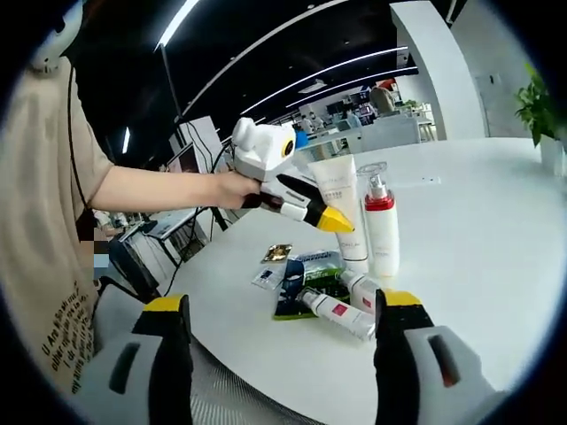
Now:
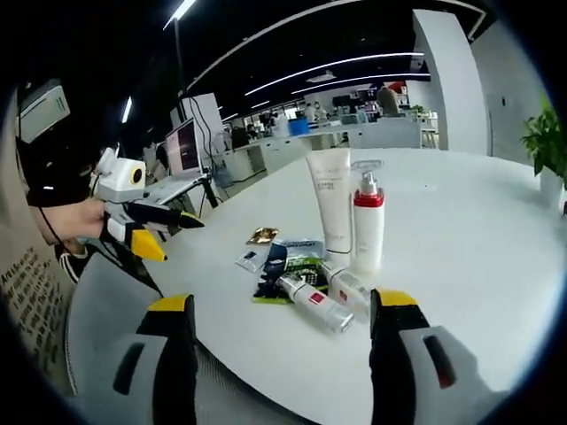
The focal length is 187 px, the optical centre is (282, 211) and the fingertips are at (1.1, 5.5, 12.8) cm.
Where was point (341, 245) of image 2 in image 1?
[357, 253]
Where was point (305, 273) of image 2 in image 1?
[324, 285]
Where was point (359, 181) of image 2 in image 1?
[367, 185]
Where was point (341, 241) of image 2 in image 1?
[357, 248]
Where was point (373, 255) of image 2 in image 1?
[390, 258]
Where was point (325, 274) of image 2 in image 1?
[345, 283]
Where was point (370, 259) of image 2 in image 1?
[388, 263]
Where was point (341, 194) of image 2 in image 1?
[350, 201]
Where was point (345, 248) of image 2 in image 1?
[362, 255]
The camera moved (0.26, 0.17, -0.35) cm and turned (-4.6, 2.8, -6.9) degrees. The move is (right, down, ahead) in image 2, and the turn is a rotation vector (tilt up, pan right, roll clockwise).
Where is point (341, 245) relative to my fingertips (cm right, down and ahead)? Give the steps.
Same point in image 1: (357, 253)
Lens distortion: small
With the camera's turn undone = (357, 253) rotated by (4.6, -2.8, 6.9) degrees = (341, 245)
Parallax in x = 341 − 341 = 0 px, too small to triangulate
Depth ≈ 26.6 cm
Right of the camera ≈ 8.9 cm
Down from the camera ≈ 5.1 cm
Offset = (right, down, depth) − fingertips = (8.9, 5.1, 26.6) − (1.1, 5.5, 12.8) = (7.8, -0.4, 13.8) cm
Would closing now pinch that exact spot? no
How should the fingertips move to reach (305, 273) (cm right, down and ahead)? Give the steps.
Same point in image 1: (324, 285)
Lens distortion: small
With the camera's turn undone = (324, 285) rotated by (4.6, -2.8, 6.9) degrees = (306, 271)
Parallax in y = 271 − 273 = -2 px, too small to triangulate
Depth ≈ 29.5 cm
Right of the camera ≈ 3.8 cm
Down from the camera ≈ 10.2 cm
Offset = (right, down, depth) − fingertips = (3.8, 10.2, 29.5) − (1.1, 5.5, 12.8) = (2.7, 4.7, 16.7) cm
Would closing now pinch that exact spot? no
